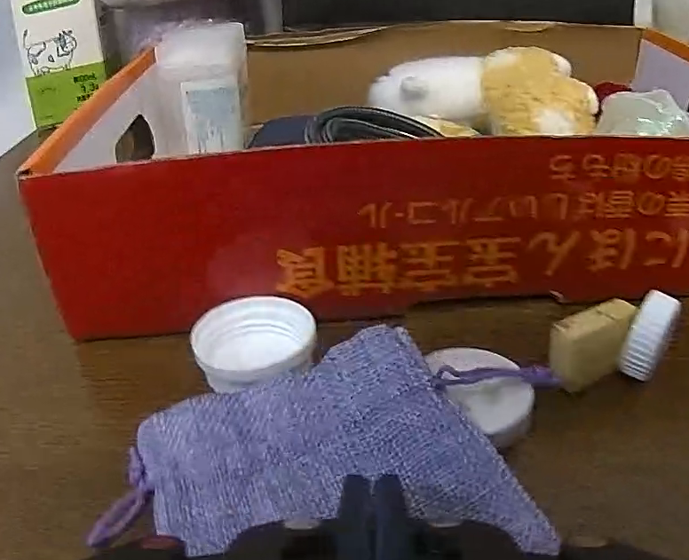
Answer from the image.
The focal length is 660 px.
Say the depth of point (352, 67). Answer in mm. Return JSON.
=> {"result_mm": 419}
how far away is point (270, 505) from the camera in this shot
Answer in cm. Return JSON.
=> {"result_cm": 16.5}
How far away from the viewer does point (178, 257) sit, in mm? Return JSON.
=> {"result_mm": 228}
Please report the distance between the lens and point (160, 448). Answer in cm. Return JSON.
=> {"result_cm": 18.2}
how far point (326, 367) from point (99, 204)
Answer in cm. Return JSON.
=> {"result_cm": 9.5}
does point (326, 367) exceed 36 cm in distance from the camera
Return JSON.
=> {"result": false}
